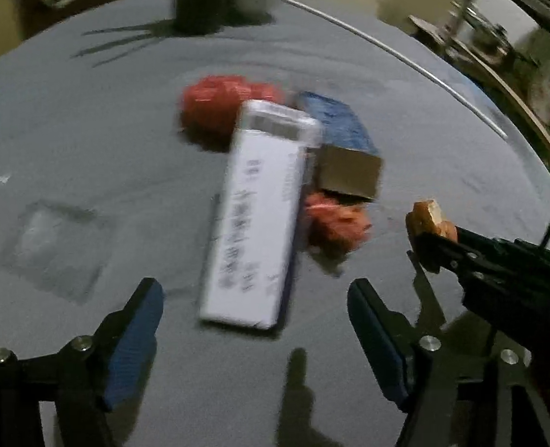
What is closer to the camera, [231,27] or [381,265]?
[381,265]

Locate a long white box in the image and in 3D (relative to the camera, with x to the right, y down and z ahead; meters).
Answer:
(258, 229), at (-0.008, 0.003, 0.158)

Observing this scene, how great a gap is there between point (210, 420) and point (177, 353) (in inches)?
1.63

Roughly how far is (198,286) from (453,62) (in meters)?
1.31

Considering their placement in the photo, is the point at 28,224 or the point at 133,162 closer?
the point at 28,224

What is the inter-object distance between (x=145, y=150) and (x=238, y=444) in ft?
0.69

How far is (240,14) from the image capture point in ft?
1.18

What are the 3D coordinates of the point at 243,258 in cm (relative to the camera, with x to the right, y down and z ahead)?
(-1.6, 1.8, 15.5)

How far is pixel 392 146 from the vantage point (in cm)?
27.5

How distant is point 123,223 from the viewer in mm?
178

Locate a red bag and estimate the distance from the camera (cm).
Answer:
[229,102], 20.3 cm

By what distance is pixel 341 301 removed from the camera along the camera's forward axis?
0.600 feet

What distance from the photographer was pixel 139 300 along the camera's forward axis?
9.8 cm

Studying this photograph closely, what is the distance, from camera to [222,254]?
0.15 metres

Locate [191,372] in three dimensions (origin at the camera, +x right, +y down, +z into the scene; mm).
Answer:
(-43, 80, 143)

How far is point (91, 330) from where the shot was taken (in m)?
0.14

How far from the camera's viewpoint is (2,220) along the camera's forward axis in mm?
152

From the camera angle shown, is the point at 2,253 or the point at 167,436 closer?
the point at 167,436

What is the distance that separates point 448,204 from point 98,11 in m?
0.58
